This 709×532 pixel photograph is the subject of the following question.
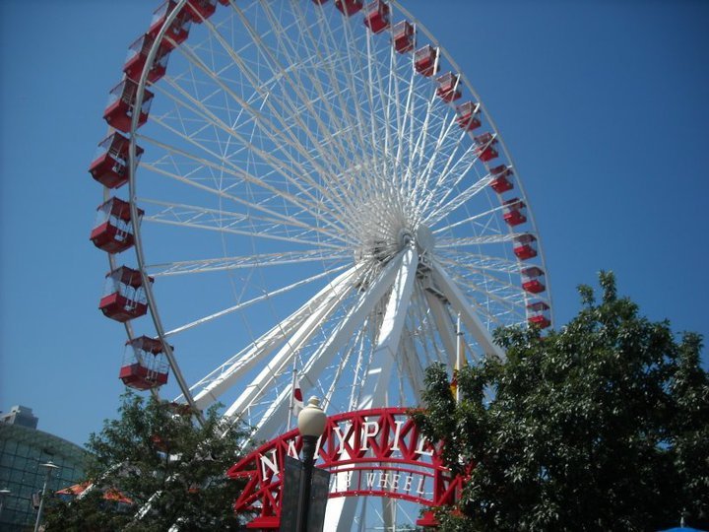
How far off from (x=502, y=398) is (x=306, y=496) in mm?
7607

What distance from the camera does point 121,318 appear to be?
24812mm

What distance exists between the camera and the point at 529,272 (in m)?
35.6

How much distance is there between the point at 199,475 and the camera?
21.0m

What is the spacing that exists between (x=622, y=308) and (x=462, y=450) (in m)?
4.04

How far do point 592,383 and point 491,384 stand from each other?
2807 mm

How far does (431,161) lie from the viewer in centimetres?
3086

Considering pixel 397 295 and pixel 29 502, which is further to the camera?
pixel 29 502

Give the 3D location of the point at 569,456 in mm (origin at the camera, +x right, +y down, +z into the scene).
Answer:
(3578, 3169, 13383)

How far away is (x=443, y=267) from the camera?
1217 inches

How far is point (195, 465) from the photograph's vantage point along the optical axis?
2145cm

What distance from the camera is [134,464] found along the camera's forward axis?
21672mm

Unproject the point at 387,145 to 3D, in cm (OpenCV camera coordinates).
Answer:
(118, -433, 2889)

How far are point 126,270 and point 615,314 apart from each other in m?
15.1

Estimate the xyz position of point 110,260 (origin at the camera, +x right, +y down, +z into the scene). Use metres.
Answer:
(-7.87, -0.17, 26.00)

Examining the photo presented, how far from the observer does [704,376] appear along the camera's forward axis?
14.7m

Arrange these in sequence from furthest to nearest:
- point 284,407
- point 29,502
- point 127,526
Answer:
point 29,502 > point 284,407 > point 127,526

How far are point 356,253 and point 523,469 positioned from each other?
15650mm

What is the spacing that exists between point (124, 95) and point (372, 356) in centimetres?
1132

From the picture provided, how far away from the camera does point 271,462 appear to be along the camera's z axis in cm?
1984

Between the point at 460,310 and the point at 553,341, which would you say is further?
the point at 460,310

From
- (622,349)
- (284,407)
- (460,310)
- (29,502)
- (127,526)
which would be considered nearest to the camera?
(622,349)

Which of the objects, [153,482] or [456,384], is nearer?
[456,384]
